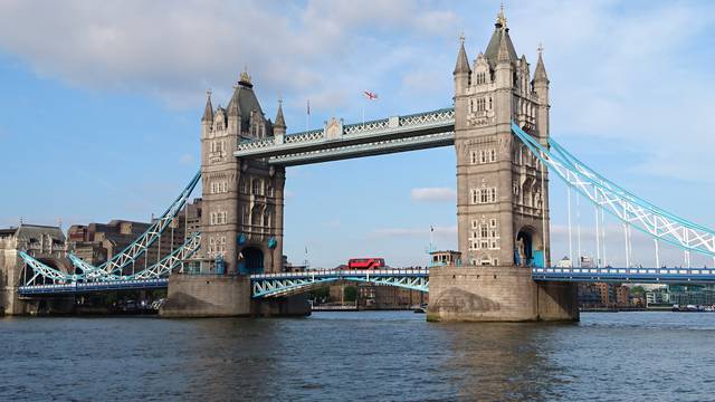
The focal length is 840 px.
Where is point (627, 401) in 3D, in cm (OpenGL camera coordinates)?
(1233, -917, -3834)

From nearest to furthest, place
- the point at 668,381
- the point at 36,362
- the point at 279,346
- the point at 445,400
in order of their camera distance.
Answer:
the point at 445,400
the point at 668,381
the point at 36,362
the point at 279,346

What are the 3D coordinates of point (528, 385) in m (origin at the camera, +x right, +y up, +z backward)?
(8.59, -9.26, -42.03)

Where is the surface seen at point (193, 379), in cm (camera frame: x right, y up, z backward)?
(-879, -957, -4503)

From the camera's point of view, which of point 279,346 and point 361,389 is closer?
point 361,389

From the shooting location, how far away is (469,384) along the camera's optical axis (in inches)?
1668

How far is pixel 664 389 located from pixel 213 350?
32618 mm

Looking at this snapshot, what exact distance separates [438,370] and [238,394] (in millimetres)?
13747

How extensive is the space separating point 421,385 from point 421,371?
5846mm

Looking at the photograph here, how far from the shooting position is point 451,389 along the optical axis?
135 feet

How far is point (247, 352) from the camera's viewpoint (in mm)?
60062

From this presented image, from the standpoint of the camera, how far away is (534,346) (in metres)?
62.2

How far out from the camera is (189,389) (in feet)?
136

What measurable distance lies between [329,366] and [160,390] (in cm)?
1301

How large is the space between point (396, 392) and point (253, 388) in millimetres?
7128

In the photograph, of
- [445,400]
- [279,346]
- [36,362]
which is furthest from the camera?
[279,346]

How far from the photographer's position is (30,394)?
4034cm

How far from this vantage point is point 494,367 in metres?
48.9

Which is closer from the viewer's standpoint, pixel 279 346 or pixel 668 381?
pixel 668 381

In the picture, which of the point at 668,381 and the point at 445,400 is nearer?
the point at 445,400

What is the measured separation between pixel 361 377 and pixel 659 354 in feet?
80.3

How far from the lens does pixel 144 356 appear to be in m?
57.7

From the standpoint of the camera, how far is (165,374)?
47.2m
